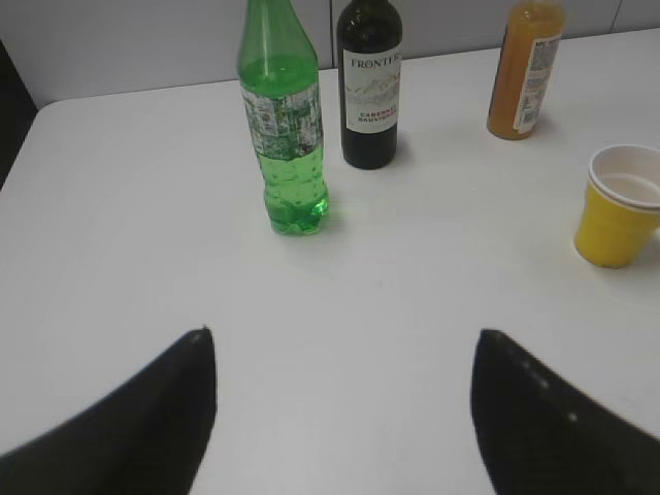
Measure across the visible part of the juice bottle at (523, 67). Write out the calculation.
Physical size ≈ 5.2 cm
Edges: (500, 62), (550, 73)
Apparent size = √((550 - 500)² + (73 - 62)²) = 51 px
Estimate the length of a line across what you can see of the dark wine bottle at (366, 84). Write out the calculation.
Physical size ≈ 5.7 cm
Edges: (339, 84), (398, 84)
Apparent size = 398 - 339 = 59 px
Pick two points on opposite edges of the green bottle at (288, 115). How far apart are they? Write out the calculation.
Physical size ≈ 5.7 cm
Edges: (248, 119), (320, 113)
Apparent size = √((320 - 248)² + (119 - 113)²) = 72 px
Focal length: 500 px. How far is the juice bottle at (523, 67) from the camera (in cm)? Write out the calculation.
Depth = focal length · physical size / apparent size = 500 · 5.2 / 51 = 51.0 cm
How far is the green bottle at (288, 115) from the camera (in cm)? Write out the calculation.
Depth = focal length · physical size / apparent size = 500 · 5.7 / 72 = 39.6 cm
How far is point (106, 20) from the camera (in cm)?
63.9
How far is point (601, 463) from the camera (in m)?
0.068
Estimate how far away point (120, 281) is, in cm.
46.6
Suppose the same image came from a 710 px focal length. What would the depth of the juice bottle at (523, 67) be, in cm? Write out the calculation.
Depth = focal length · physical size / apparent size = 710 · 5.2 / 51 = 72.4 cm
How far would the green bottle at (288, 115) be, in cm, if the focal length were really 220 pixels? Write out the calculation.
Depth = focal length · physical size / apparent size = 220 · 5.7 / 72 = 17.4 cm
